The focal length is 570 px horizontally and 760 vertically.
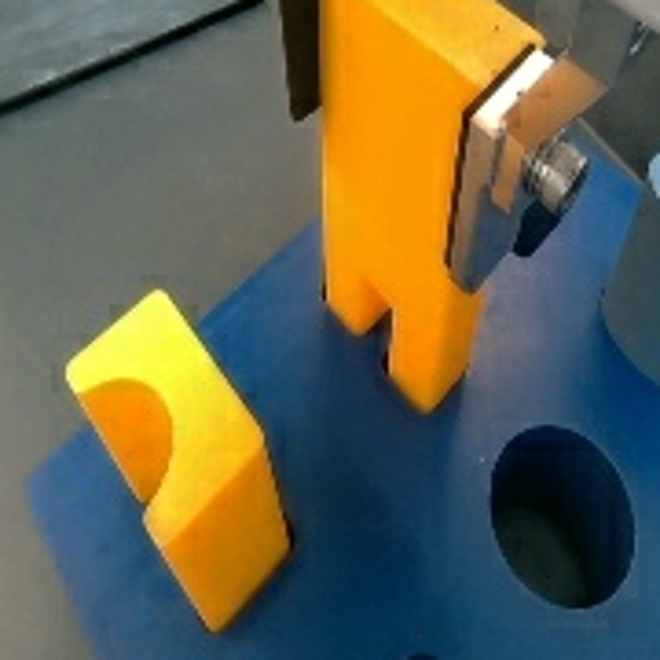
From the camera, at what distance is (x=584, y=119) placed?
1.058 feet

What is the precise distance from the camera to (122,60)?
0.369 metres

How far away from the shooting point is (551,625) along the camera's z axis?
6.23 inches

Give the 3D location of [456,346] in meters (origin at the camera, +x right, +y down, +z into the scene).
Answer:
(0.039, 0.004, 0.174)

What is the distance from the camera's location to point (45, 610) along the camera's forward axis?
22.1 cm

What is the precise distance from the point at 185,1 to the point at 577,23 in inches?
13.24

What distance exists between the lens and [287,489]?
0.181 metres

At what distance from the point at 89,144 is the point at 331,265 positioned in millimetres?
208

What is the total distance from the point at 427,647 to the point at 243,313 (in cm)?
10.5

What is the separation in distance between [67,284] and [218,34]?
16.8 cm

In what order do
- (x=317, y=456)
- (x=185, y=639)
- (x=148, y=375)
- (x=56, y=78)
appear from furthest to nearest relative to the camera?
1. (x=56, y=78)
2. (x=317, y=456)
3. (x=185, y=639)
4. (x=148, y=375)

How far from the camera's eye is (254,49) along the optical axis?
0.370 meters

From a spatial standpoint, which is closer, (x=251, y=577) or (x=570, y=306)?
(x=251, y=577)

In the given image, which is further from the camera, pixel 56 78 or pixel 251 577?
pixel 56 78

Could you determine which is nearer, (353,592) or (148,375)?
(148,375)

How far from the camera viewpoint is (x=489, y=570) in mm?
166

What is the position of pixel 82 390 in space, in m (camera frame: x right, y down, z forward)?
(-0.059, 0.011, 0.142)

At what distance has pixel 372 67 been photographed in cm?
13.0

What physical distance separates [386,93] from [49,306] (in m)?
0.216

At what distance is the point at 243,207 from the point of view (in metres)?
0.306

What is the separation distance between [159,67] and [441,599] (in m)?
0.308

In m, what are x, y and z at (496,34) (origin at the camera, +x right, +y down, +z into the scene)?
(0.035, -0.046, 0.114)

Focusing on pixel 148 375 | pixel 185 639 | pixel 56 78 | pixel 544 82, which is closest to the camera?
pixel 544 82
